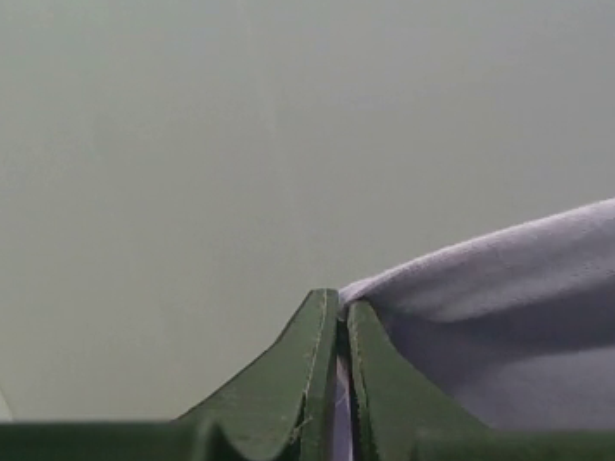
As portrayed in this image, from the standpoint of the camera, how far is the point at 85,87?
28.03 inches

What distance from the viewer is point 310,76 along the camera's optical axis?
0.738 m

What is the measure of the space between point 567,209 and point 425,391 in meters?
0.791

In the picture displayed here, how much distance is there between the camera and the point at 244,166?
76.1cm

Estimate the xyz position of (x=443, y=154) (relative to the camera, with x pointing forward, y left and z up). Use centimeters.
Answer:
(78.1, -15.8, 8.8)

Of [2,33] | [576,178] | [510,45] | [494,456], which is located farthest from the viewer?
[576,178]

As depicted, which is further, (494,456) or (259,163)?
(259,163)

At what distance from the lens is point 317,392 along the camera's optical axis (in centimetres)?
9.1

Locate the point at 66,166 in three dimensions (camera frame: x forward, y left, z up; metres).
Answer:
(0.734, 0.256, 0.068)

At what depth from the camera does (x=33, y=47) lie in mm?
693

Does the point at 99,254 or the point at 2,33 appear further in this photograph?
the point at 99,254

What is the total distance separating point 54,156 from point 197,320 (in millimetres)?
245

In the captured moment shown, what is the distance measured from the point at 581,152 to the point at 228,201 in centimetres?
42.2

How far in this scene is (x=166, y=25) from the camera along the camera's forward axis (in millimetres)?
704

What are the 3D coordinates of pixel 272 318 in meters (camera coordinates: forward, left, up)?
(0.824, 0.042, -0.106)

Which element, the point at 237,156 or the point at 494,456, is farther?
the point at 237,156

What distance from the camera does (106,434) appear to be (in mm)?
34

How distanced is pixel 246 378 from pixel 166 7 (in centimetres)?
66.7

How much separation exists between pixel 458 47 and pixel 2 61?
478mm

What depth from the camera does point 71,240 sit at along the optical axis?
0.760m

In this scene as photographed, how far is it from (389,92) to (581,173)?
10.26 inches

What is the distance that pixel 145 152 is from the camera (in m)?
0.741

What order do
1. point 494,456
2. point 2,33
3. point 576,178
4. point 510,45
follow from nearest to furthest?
1. point 494,456
2. point 2,33
3. point 510,45
4. point 576,178
